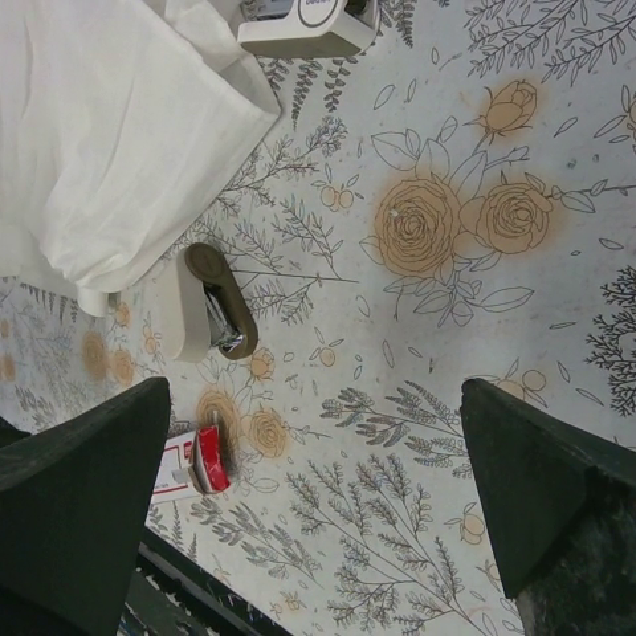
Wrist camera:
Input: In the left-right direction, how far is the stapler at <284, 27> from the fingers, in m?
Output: left by 0.014
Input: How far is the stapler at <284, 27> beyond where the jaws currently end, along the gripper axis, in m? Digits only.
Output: 0.151
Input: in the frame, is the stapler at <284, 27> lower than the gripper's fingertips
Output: no
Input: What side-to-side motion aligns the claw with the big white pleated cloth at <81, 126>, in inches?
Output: left by 5.5
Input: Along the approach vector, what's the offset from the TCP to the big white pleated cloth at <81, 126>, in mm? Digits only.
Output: 202
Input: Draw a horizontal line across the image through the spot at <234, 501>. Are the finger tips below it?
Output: no
